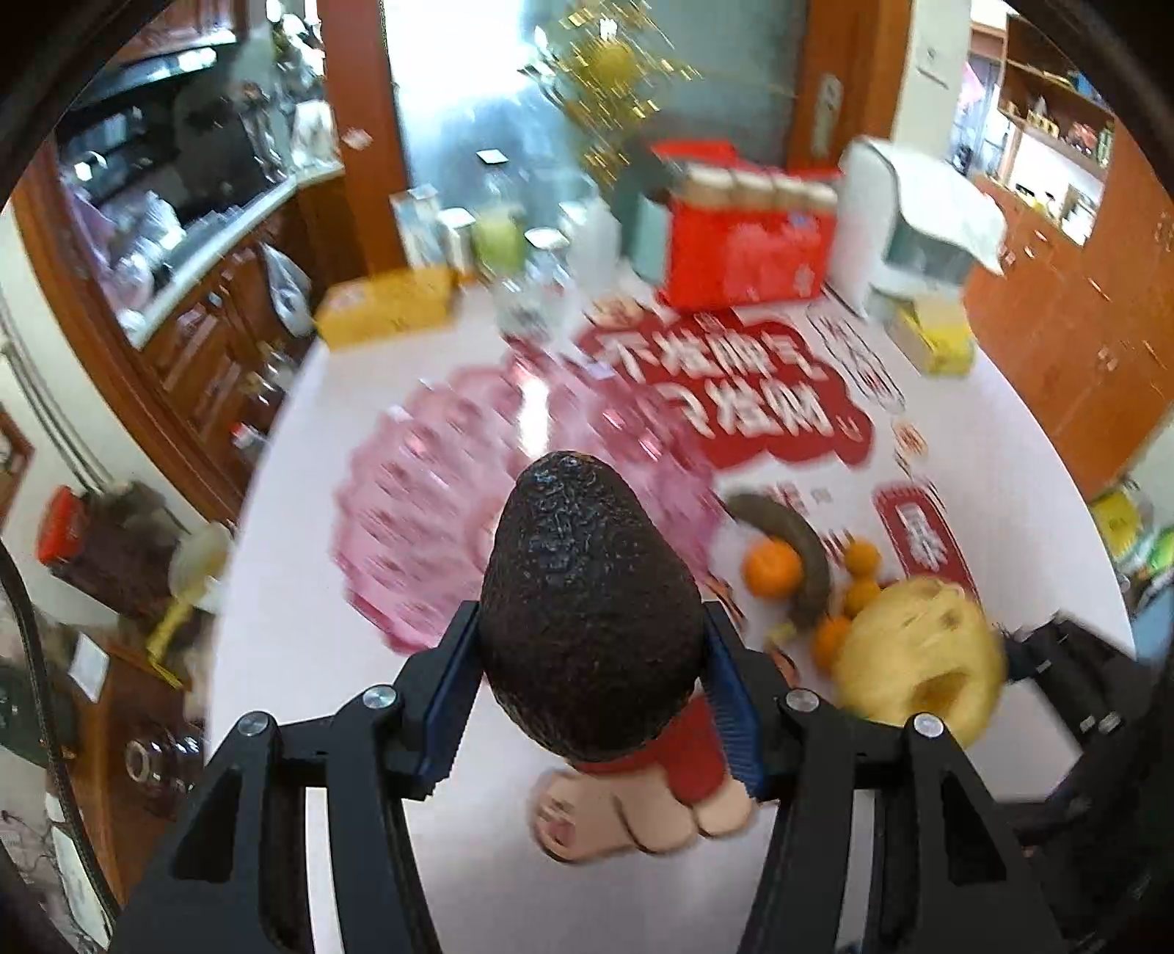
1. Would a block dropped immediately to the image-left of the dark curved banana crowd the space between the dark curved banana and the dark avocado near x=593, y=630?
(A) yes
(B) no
(A)
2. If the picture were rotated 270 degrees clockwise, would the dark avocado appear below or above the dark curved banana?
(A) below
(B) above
(A)
